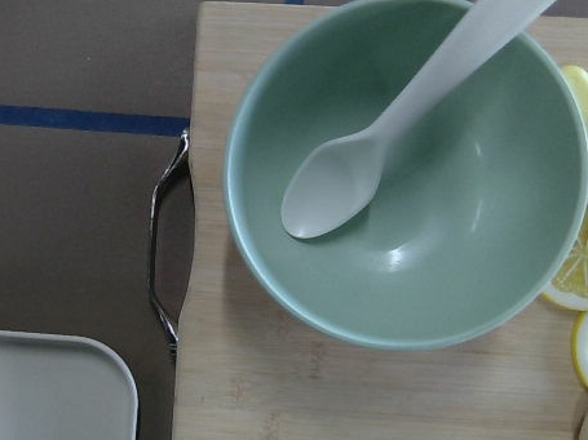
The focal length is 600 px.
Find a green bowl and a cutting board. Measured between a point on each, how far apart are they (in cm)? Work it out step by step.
Green bowl: at (467, 231), depth ~ 26.5 cm
Cutting board: at (281, 400), depth ~ 30.7 cm
Offset in the image plane ~ 11.4 cm
Depth offset = 30.7 - 26.5 = 4.2 cm
Straight-line distance = sqrt(offset in the image plane**2 + depth offset**2) = sqrt(11.4**2 + 4.2**2) = 12.1 cm
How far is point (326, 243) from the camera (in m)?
0.280
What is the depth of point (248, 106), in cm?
23.6
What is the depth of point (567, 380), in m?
0.302
